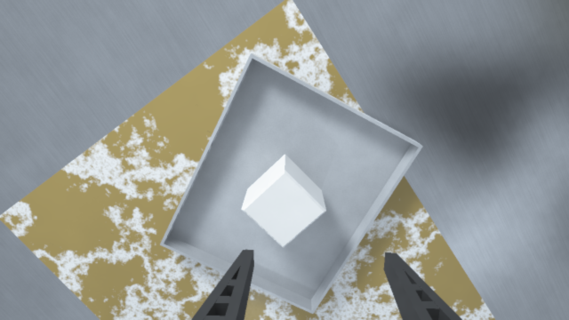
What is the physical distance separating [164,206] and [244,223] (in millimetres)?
70

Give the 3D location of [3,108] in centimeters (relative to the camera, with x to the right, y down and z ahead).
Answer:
(-22.3, -4.1, 28.4)

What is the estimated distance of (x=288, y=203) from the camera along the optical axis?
0.826 ft

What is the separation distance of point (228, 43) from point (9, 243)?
0.27m

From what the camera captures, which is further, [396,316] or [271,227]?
[396,316]

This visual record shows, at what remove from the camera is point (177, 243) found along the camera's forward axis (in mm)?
304

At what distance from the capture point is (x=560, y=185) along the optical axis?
0.30 m

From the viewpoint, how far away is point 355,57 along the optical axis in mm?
269

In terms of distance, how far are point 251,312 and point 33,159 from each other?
0.755 feet

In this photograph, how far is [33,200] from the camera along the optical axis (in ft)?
1.00

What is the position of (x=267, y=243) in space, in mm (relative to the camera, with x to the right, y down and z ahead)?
(-15, 72, 309)

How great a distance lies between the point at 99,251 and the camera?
1.040ft

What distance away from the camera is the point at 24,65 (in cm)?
27.4

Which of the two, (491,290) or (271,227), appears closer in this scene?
(271,227)

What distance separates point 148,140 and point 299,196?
0.432 feet

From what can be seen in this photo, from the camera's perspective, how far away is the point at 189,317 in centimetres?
33.6

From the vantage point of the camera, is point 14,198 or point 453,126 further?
point 14,198
